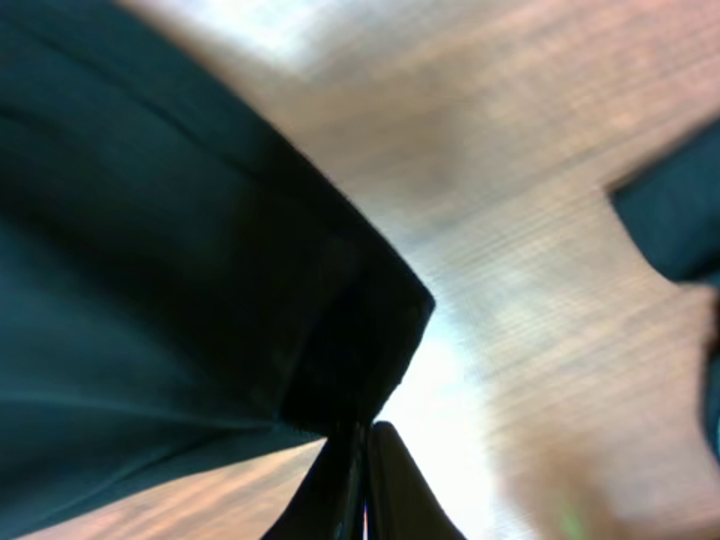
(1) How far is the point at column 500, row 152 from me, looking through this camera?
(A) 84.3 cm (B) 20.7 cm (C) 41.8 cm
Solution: B
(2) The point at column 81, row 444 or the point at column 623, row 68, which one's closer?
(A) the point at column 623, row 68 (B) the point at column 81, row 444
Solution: A
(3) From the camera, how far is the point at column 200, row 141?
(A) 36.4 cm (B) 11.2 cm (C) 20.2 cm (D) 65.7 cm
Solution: C
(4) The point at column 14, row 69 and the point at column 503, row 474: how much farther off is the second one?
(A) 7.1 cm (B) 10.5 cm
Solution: B
